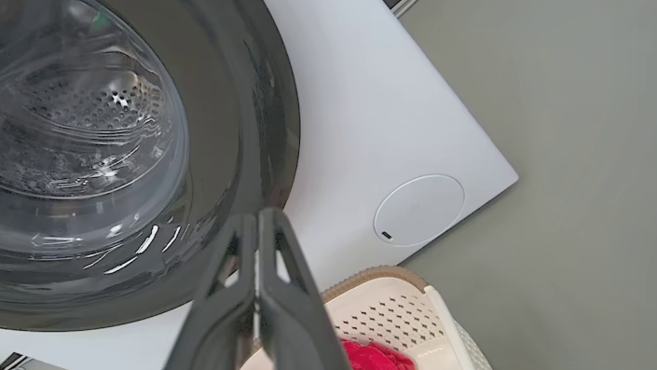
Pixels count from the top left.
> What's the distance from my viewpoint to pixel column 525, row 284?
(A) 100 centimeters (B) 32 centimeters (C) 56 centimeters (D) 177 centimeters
(C) 56 centimeters
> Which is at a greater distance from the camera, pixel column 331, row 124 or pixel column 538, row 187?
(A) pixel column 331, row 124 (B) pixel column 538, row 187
(B) pixel column 538, row 187
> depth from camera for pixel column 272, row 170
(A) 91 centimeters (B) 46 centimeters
(B) 46 centimeters
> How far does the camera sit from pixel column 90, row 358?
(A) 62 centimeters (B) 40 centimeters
(A) 62 centimeters
